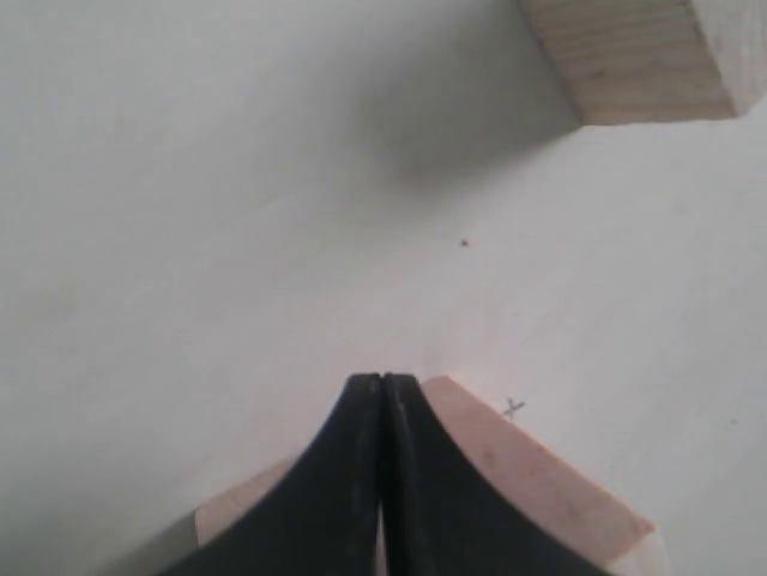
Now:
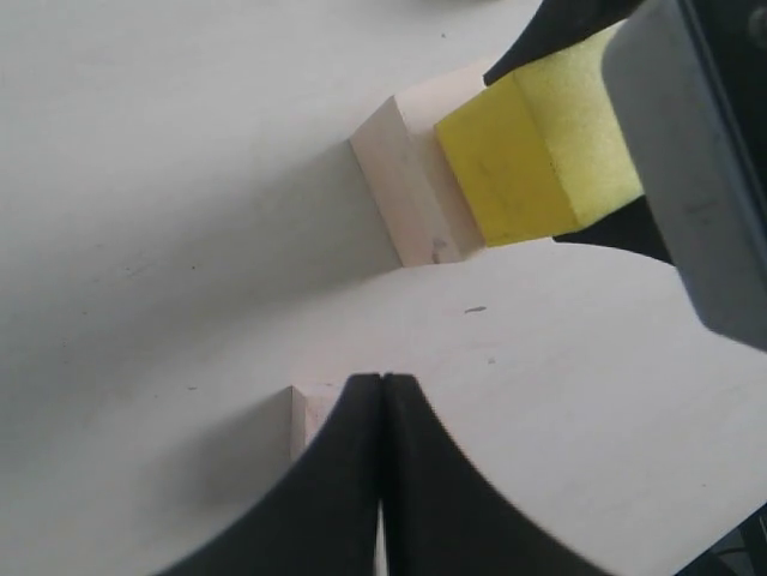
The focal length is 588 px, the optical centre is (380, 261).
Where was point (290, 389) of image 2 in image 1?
out of view
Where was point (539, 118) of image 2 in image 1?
out of view
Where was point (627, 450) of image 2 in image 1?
out of view
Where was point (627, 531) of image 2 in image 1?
out of view
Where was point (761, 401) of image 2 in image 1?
out of view
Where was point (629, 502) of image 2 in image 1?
out of view
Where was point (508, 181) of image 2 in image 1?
out of view
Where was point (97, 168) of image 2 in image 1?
out of view
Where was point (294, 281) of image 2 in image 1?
out of view
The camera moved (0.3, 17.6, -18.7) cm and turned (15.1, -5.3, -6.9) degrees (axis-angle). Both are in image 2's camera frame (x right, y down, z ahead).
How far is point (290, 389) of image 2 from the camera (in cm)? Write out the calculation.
In image 1: out of view, so can't triangulate
Depth by eye ~ 31.5 cm
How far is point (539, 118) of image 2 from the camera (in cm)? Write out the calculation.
In image 1: out of view, so can't triangulate
Depth by eye ~ 20.7 cm
